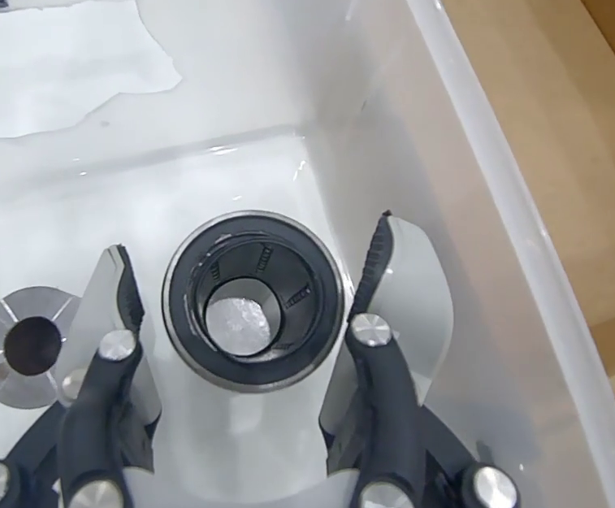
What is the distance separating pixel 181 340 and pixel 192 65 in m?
0.100

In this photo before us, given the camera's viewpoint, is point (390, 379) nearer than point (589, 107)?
Yes

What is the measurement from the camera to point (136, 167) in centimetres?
18.0

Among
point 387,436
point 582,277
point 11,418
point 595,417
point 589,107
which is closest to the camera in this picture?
point 387,436

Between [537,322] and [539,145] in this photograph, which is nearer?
[537,322]

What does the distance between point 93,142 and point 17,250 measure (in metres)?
0.062

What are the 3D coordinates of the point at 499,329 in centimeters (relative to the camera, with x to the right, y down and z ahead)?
(5.1, 2.0, 10.9)

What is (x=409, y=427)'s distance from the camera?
7.3 cm

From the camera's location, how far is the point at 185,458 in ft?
0.519

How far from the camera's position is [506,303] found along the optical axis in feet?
0.342

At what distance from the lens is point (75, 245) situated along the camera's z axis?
16.8cm

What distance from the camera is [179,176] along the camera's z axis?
0.602ft

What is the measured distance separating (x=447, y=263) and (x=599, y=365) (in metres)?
0.046

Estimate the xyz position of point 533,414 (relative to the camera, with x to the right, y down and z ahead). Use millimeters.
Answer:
(57, 40, 104)

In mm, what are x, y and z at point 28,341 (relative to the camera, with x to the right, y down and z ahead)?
(-88, 28, 112)

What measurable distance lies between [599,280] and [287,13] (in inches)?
7.97

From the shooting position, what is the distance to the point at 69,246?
167 millimetres

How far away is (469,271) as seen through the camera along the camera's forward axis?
0.115m

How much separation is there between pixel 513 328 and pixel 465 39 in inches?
7.95

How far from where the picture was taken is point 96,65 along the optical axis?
0.120 meters

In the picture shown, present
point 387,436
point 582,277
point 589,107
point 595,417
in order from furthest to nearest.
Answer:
point 589,107, point 582,277, point 595,417, point 387,436

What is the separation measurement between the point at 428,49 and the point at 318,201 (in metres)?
0.096

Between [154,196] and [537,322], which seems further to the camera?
[154,196]
